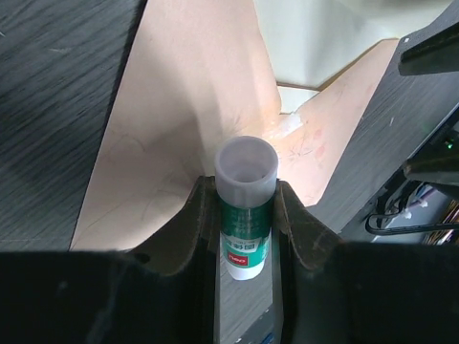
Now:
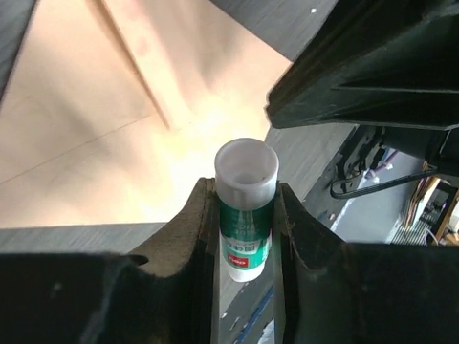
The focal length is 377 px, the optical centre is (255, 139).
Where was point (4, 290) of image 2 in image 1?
on the gripper
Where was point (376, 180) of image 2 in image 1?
[408, 216]
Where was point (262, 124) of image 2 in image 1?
[327, 155]
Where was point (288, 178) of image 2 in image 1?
[333, 209]
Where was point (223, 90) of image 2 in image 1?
[303, 117]
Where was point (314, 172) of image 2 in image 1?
[356, 205]
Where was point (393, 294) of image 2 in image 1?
on the gripper
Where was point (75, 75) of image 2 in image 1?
[165, 88]
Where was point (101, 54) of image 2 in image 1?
[198, 68]
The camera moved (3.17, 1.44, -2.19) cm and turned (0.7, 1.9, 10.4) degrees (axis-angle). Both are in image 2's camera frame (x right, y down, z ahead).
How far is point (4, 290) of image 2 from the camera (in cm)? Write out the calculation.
In image 1: it moves with the camera, so can't triangulate
Estimated depth ≈ 3.1 cm
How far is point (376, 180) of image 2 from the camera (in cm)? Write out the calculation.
In image 1: (408, 216)
Lens distortion: small
Corrected for the turn = (408, 216) rotated by (-0.7, -1.9, -10.4) degrees = (406, 192)
Disparity in x = 406 − 376 = 30 px
Pixels from centre = 406 − 255 = 151 px
Depth = (focal length × move right − pixels from centre × move ahead) / disparity = (377 × 3.17 − 151 × (-2.19)) / 30 = (1195.09 − (-330.69)) / 30 = 1525.78 / 30 = 50.9 cm
